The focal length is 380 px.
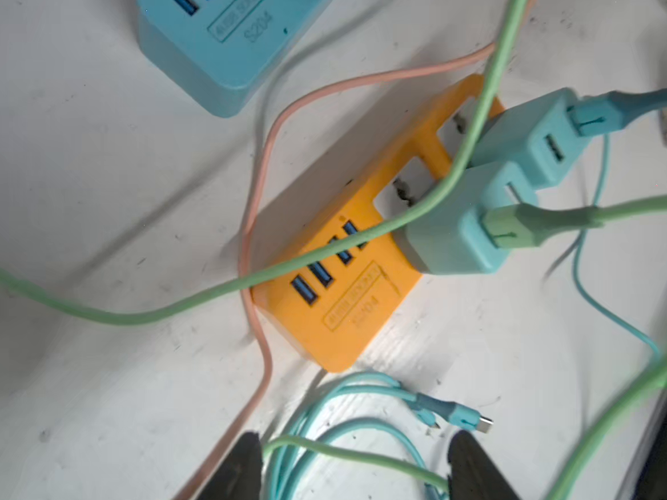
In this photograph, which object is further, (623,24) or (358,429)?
(623,24)

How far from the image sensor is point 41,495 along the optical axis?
0.15 meters

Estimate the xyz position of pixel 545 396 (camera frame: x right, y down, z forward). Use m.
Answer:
(0.139, 0.090, 0.250)

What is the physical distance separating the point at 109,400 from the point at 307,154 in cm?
12.8

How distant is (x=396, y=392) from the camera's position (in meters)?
0.20

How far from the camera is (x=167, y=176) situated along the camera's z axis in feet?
0.55

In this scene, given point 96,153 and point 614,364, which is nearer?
point 96,153

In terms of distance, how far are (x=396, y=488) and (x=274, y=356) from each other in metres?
0.10

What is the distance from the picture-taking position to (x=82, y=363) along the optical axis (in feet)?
0.51

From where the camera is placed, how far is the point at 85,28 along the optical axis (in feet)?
0.52

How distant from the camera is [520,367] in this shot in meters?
0.24

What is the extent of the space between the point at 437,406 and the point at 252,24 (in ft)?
0.60

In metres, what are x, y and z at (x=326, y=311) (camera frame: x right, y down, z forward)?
(-0.002, 0.023, 0.161)

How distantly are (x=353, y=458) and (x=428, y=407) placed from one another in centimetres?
4.4

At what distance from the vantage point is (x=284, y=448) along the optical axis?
0.18 meters

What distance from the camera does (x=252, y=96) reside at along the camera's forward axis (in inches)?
7.10

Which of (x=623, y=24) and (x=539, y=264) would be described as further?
(x=623, y=24)

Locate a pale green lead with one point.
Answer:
(650, 205)
